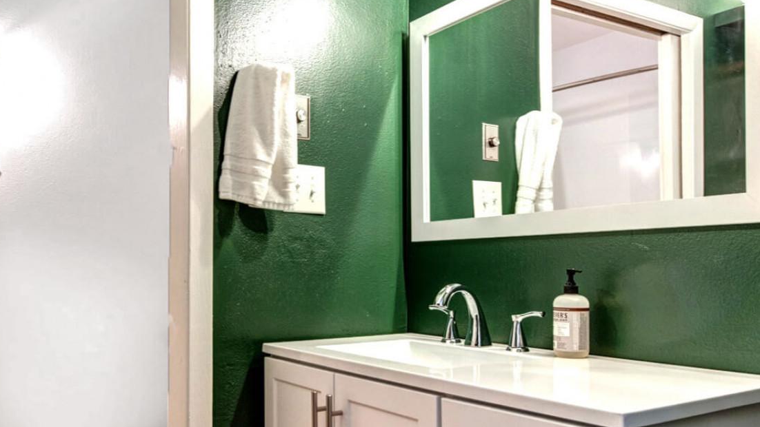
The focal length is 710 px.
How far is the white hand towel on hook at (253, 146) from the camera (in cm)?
172.9
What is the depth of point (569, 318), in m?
1.48
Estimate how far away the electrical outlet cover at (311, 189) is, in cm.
188.9
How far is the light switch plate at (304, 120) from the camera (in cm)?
188.9
